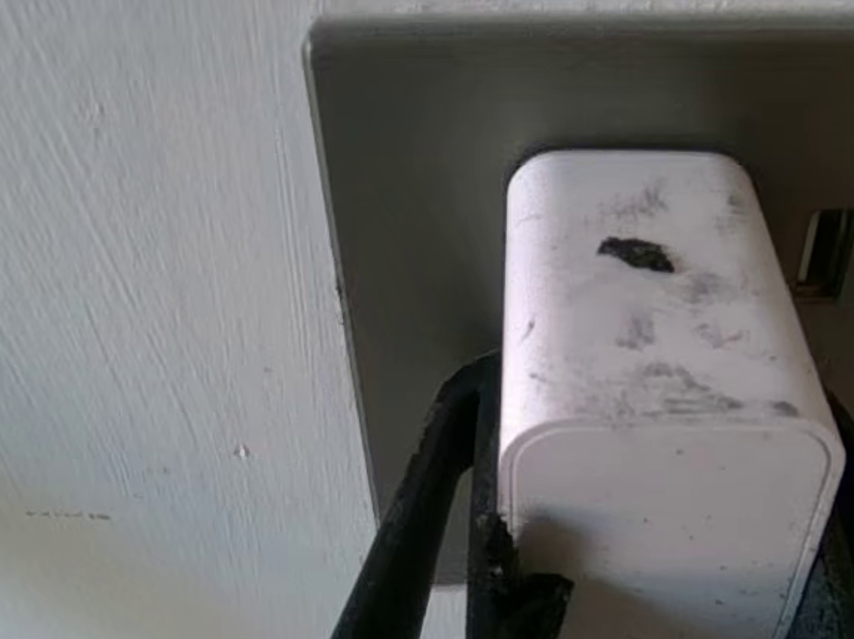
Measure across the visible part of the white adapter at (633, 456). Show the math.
Real size ≈ 3.0 cm
Endpoints: (500, 456), (842, 456)
Apparent size = 842 - 500 = 342 px
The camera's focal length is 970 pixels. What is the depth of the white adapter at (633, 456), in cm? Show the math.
Distance from the camera = focal length × real size / apparent size = 970 × 3.0 / 342 = 8.5 cm
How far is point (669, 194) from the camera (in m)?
0.108
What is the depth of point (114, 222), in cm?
12.3
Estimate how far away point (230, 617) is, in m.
0.172
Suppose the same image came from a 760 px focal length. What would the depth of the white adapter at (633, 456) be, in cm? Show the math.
Distance from the camera = focal length × real size / apparent size = 760 × 3.0 / 342 = 6.7 cm
